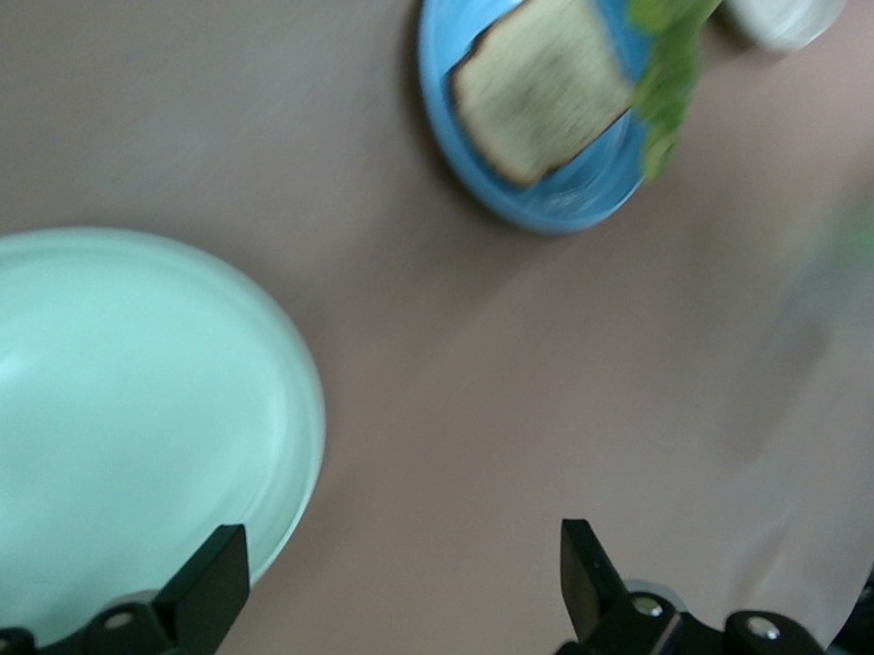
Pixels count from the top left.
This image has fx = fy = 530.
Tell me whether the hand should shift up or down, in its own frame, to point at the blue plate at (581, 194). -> up
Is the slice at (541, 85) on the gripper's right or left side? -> right
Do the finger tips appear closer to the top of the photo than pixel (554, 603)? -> yes
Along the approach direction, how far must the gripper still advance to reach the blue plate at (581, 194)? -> around 23.3 cm
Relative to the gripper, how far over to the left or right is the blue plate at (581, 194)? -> 11.2 cm right
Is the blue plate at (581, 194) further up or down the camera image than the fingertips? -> up
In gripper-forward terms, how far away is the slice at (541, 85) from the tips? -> around 18.9 cm
